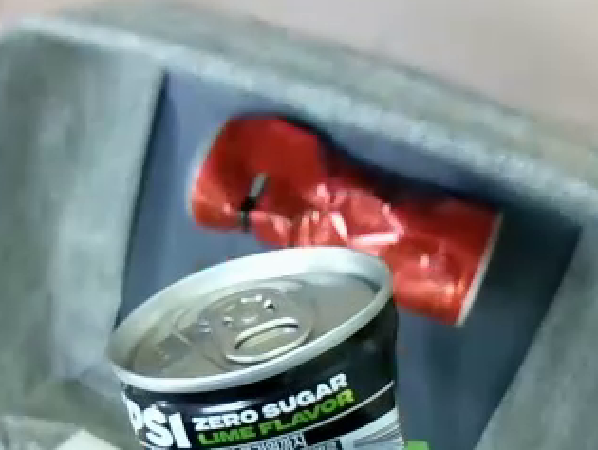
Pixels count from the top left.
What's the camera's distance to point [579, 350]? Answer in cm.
28.1
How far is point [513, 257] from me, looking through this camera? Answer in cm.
29.8
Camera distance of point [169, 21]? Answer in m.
0.266
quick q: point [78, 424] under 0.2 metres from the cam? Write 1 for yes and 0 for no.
0
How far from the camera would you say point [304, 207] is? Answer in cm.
27.4
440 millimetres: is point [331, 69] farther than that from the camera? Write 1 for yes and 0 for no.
0
